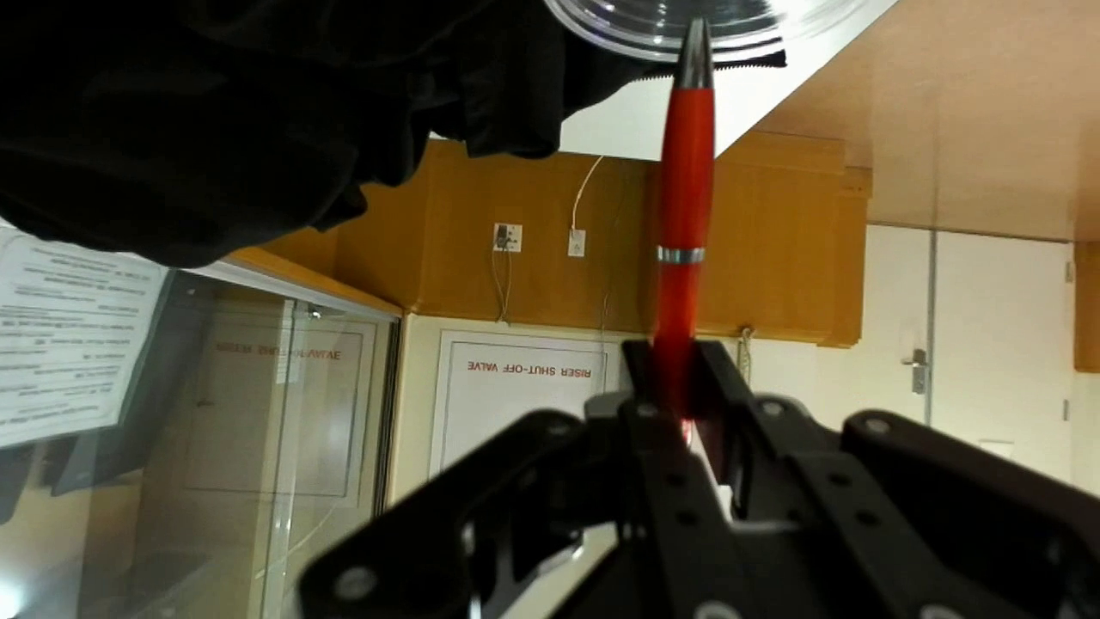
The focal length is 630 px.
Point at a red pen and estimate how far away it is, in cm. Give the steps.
Pixel: (689, 123)
Opposite edges: (659, 216), (708, 218)
Size in pixels = sqrt((708 - 659)**2 + (218 - 216)**2) = 49 px
Real size ~ 1.1 cm
Distance = focal length * real size / size in pixels = 630 * 1.1 / 49 = 14.1 cm
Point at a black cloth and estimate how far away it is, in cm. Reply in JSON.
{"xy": [204, 114], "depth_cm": 28.7}
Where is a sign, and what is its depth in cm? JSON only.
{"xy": [78, 293], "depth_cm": 67.5}
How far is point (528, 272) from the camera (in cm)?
278.4
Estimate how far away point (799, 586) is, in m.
0.084
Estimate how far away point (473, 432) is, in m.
2.836
